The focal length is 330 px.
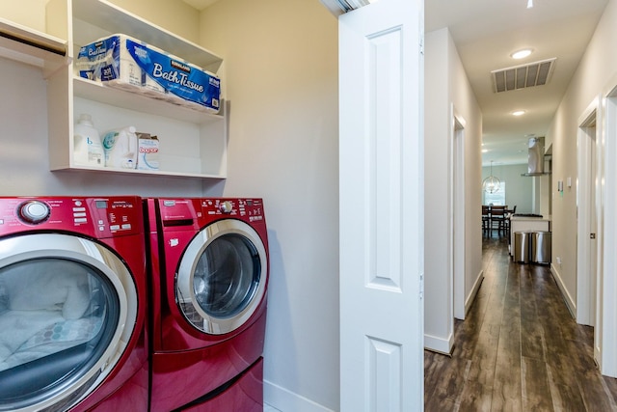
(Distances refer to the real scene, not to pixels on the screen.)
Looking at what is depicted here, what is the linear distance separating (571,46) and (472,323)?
261 cm

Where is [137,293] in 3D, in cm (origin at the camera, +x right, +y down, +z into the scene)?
(-61, 31, 117)

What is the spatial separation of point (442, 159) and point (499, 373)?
1561 mm

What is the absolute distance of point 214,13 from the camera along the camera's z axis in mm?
2133

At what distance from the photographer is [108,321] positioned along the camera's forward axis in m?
1.12

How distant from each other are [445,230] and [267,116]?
1595 millimetres

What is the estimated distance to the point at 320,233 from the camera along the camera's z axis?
1.72 meters

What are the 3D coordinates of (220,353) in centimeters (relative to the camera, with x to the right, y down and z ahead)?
(-41, 68, 150)

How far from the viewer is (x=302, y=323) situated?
70.9 inches

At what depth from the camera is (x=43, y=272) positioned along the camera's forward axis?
1.02 meters

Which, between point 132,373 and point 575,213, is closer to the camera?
point 132,373

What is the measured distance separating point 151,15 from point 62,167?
1.06 metres

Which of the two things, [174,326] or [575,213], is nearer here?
[174,326]

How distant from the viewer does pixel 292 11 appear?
70.3 inches

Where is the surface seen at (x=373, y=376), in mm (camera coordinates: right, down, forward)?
(233, 610, 1163)

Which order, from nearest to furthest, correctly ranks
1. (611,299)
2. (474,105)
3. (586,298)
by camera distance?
1. (611,299)
2. (586,298)
3. (474,105)

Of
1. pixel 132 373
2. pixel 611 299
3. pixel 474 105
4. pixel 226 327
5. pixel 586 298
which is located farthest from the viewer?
pixel 474 105

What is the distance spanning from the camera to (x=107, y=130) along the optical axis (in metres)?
1.73

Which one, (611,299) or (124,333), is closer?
(124,333)

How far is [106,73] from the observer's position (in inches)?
58.2

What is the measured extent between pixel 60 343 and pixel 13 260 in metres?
0.36

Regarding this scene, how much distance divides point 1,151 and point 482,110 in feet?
17.7

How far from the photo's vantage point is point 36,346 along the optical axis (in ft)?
3.38
